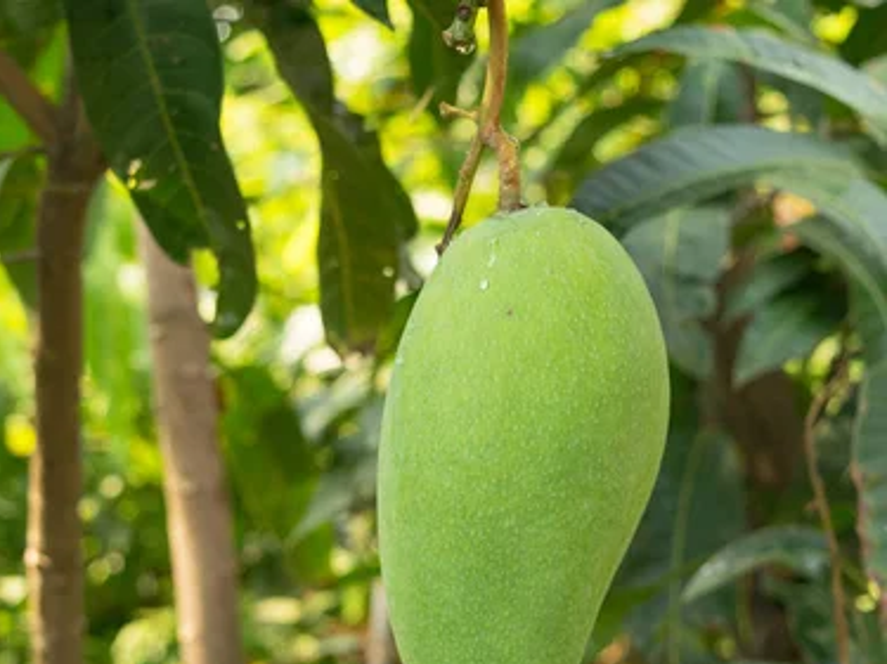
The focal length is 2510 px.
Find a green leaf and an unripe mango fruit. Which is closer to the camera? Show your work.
Green leaf: at (706, 171), depth ≈ 92.4 cm
Unripe mango fruit: at (516, 469), depth ≈ 60.5 cm
Compare the depths: 60.5 < 92.4
Answer: unripe mango fruit
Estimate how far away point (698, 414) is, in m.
1.247
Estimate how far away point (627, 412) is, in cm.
61.6
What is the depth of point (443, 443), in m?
0.611
